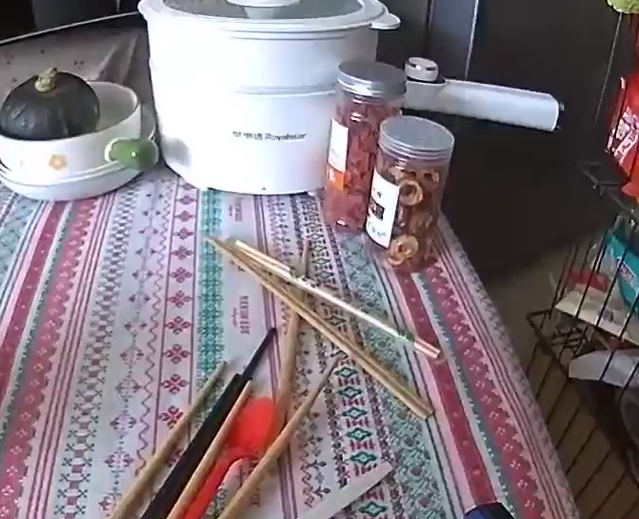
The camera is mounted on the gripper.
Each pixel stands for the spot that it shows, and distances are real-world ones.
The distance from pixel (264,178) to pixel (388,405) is 25.3 cm.
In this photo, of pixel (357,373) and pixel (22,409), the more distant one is pixel (357,373).
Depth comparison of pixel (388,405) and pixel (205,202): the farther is pixel (205,202).
